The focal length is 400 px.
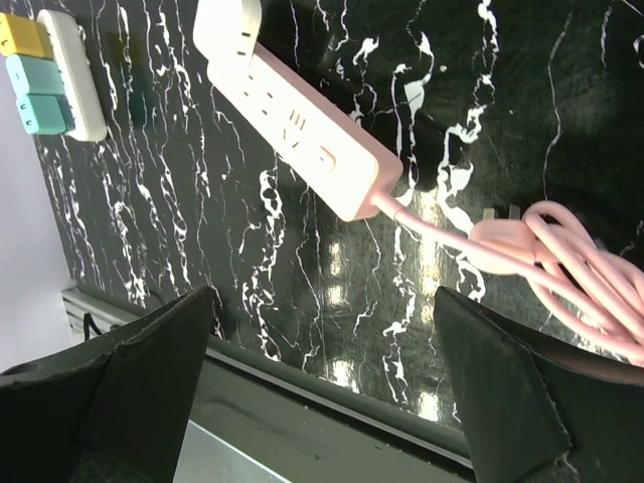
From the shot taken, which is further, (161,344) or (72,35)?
(72,35)

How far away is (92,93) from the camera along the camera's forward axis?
48.5 cm

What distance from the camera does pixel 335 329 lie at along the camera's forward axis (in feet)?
1.172

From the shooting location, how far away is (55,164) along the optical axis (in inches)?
24.62

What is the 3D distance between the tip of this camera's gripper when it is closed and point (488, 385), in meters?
0.068

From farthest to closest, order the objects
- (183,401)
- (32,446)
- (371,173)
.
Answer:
1. (371,173)
2. (183,401)
3. (32,446)

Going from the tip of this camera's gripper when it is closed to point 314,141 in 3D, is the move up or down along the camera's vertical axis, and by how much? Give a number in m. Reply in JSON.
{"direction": "up", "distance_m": 0.084}

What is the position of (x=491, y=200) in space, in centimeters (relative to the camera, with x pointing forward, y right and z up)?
(24.6, 10.4, 2.8)

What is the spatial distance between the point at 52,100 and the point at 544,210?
1.713 ft

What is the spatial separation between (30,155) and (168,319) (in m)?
0.778

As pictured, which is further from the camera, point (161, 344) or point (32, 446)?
point (161, 344)

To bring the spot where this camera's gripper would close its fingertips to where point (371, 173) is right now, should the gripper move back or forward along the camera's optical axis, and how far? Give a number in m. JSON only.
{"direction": "forward", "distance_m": 0.065}

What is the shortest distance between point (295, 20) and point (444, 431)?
0.344m

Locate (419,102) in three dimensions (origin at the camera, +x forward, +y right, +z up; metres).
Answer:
(0.256, 0.061, 0.094)

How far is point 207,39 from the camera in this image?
11.36 inches

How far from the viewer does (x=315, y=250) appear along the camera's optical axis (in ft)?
1.132

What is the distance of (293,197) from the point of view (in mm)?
344

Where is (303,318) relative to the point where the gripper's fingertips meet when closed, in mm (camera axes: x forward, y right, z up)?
(230, -20, -50)

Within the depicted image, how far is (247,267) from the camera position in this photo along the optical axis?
1.341 ft

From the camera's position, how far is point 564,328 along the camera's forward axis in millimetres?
241

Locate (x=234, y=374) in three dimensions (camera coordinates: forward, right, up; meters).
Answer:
(0.476, -0.110, -0.156)

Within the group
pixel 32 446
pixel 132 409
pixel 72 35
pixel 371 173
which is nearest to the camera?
pixel 32 446

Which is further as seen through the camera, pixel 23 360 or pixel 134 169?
pixel 23 360

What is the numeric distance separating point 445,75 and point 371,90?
0.053 metres

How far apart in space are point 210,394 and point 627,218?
493 millimetres

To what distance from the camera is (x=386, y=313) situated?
0.319 meters

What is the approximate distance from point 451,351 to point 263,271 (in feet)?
0.932
